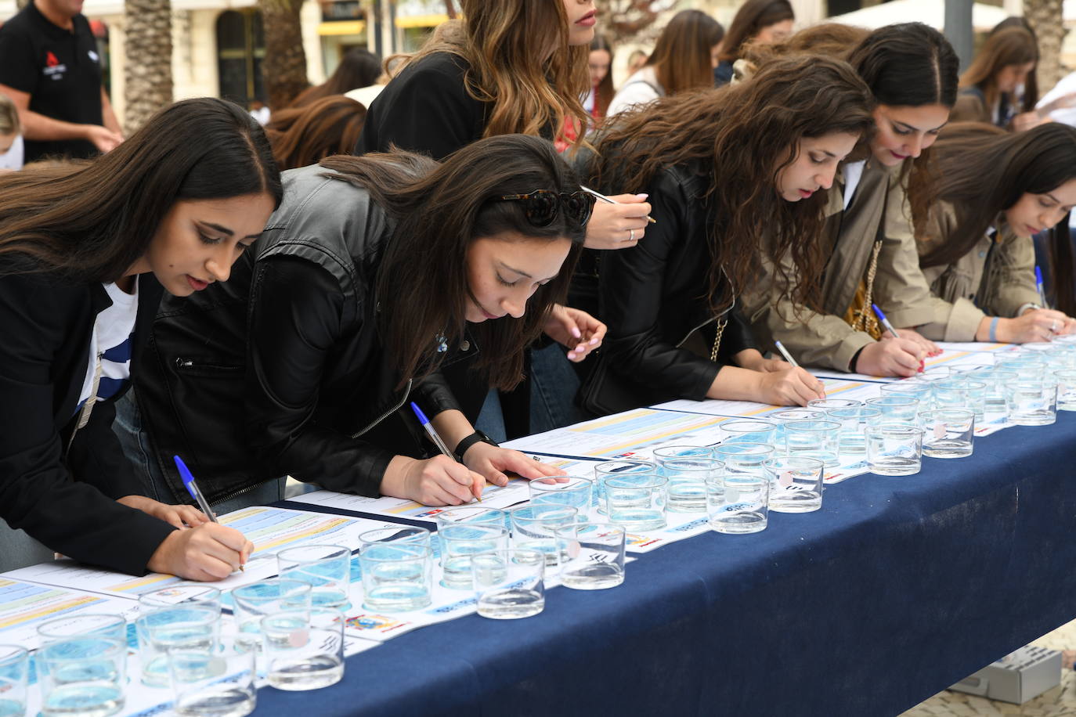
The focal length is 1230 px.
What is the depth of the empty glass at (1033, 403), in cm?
280.3
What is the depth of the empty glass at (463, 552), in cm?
170.1
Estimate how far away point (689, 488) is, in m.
2.035
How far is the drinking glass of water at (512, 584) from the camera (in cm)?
159.2
